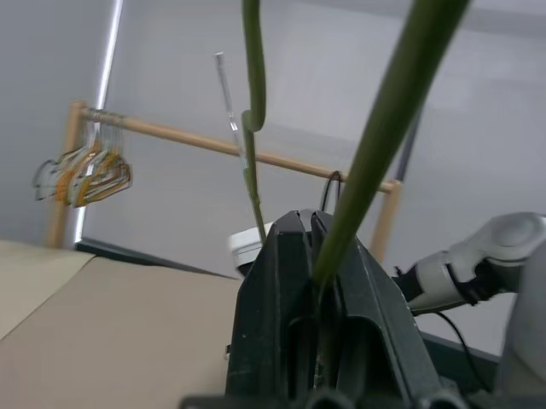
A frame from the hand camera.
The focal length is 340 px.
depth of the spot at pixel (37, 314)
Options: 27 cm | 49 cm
49 cm
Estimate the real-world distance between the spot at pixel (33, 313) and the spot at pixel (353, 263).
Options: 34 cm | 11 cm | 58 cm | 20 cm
58 cm
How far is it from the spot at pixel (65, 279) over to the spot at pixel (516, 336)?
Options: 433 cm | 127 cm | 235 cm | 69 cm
69 cm
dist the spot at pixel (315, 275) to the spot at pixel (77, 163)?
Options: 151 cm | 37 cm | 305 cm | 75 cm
75 cm
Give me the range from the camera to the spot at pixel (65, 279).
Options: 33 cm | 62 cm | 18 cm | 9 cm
62 cm
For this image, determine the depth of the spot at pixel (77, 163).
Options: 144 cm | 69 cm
69 cm
